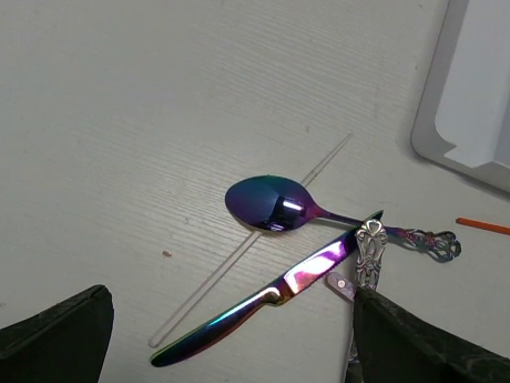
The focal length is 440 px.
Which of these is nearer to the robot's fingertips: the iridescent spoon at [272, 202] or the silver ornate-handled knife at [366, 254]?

the iridescent spoon

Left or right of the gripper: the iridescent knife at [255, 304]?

right

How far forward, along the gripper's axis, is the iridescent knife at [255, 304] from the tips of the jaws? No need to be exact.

about 10cm

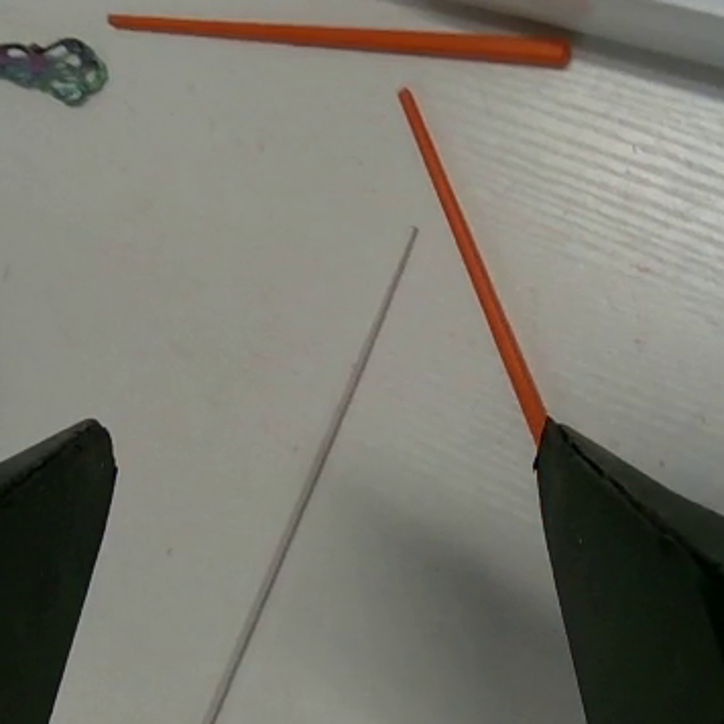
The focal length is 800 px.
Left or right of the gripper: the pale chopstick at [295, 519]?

left

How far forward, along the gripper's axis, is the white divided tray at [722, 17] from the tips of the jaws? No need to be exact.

about 10cm

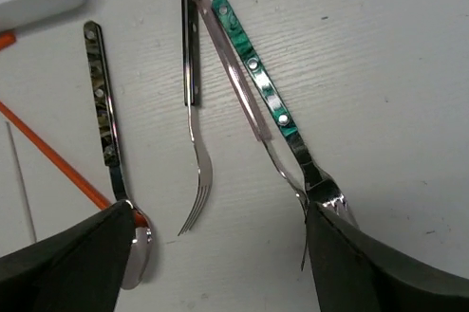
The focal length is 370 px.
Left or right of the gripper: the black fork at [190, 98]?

left

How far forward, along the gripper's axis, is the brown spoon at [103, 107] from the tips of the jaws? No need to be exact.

about 14cm

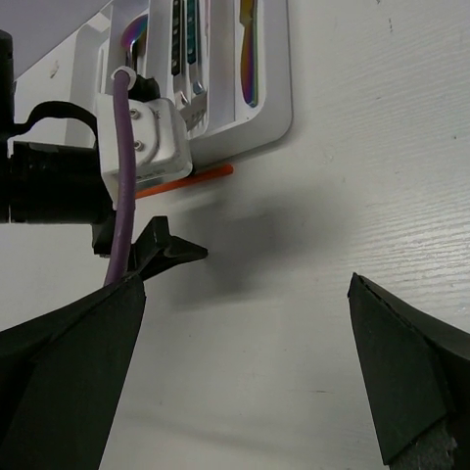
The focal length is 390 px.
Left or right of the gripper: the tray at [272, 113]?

right

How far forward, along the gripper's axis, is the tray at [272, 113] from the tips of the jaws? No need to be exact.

about 19cm

